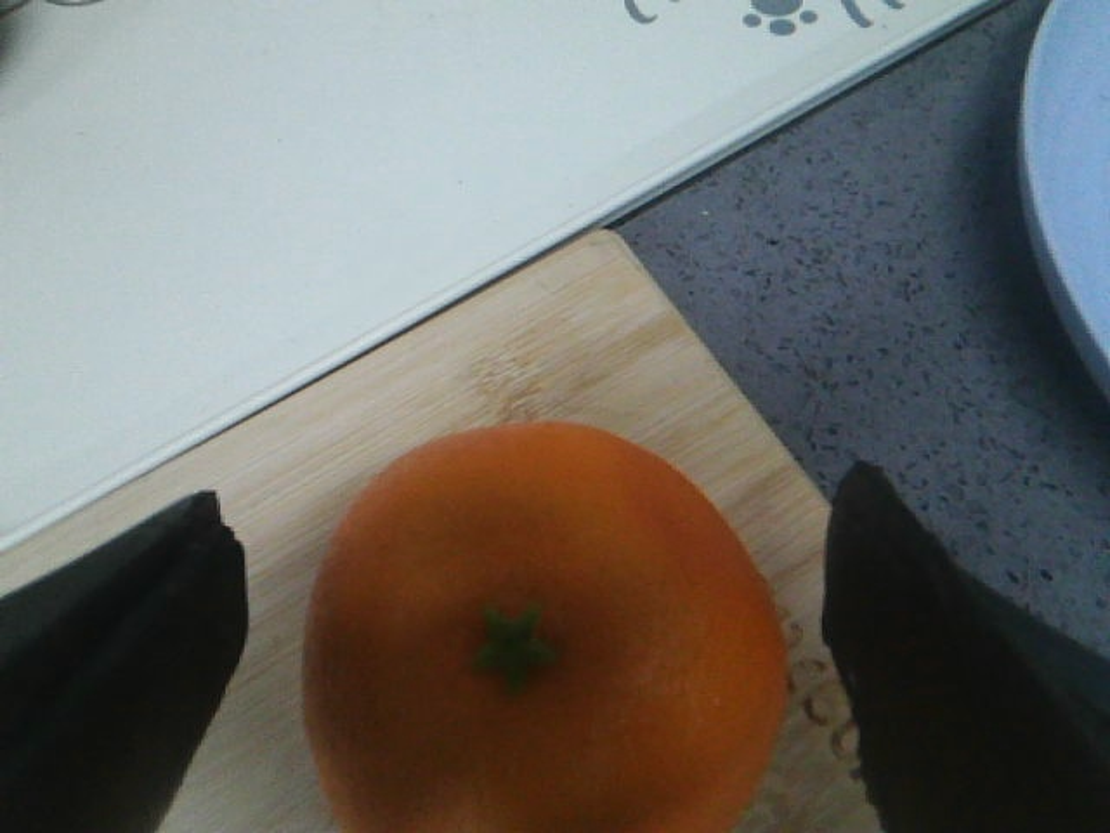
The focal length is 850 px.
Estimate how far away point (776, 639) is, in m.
0.130
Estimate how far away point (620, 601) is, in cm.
11.6
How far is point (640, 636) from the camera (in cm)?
11.4
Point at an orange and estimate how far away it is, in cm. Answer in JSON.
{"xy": [547, 634], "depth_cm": 11.5}
